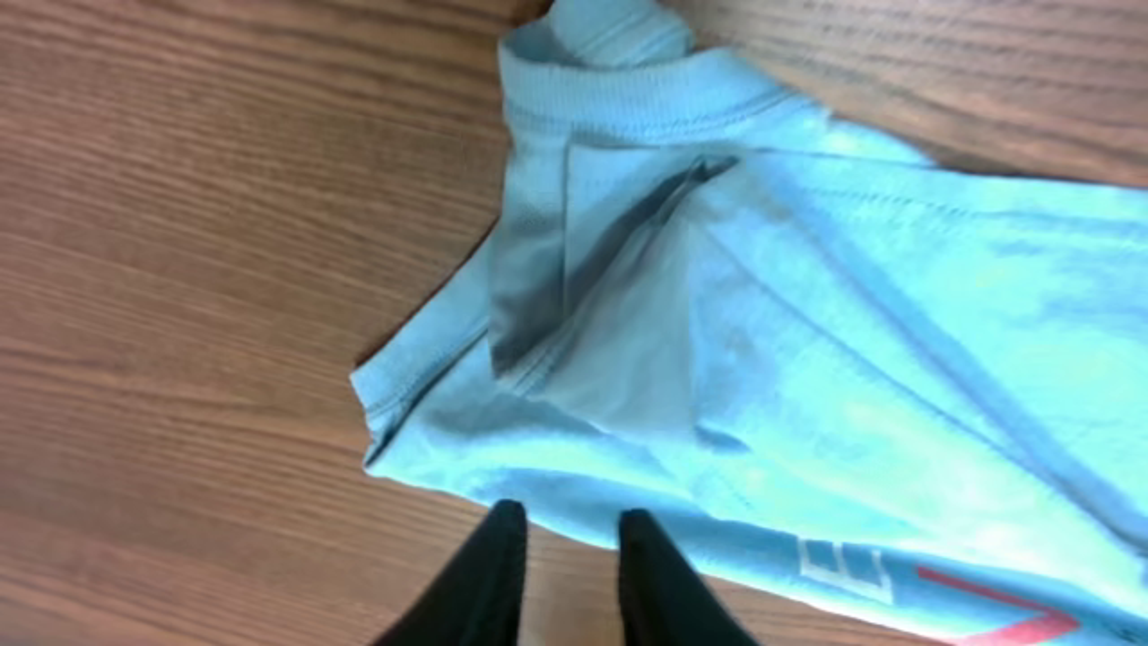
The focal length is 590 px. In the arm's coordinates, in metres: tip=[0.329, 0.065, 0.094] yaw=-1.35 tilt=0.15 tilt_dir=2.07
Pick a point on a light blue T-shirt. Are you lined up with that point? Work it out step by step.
Light blue T-shirt: at (779, 334)
Where the gripper would land: (615, 303)
Offset right in the picture ≈ 0.047 m
Offset up in the picture ≈ -0.008 m
Picture right, in the arm's axes = (cos(yaw), sin(yaw)) = (cos(-1.35), sin(-1.35)) = (0.219, -0.976)
Picture up, in the arm's axes = (-sin(yaw), cos(yaw)) = (0.976, 0.219)
Move = offset right × picture right + offset up × picture up = 0.047 × (0.219, -0.976) + (-0.008) × (0.976, 0.219) = (0.002, -0.048) m
Goal = tip + move = (0.329, 0.065) + (0.002, -0.048) = (0.331, 0.017) m
Length of the move = √(0.002² + (-0.048)²) = 0.048 m
Lined up (within 0.02 m)? 0.048 ≥ 0.02, so no
